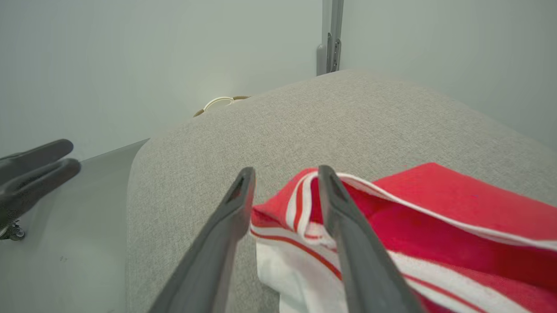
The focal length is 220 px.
what is distance of the surface at (370, 13) to the camera
[centimetres] A rough figure will do. Number only.
74
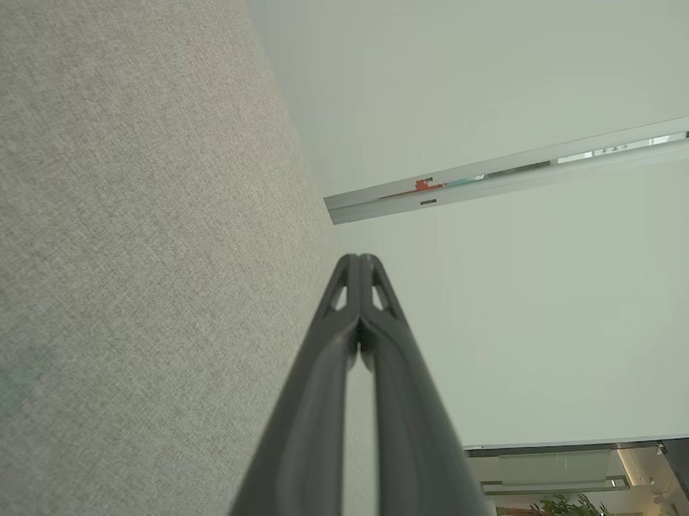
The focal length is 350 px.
what is distance of the surface at (649, 231) to the camera
[centimetres] A rough figure will do. Number only.
72
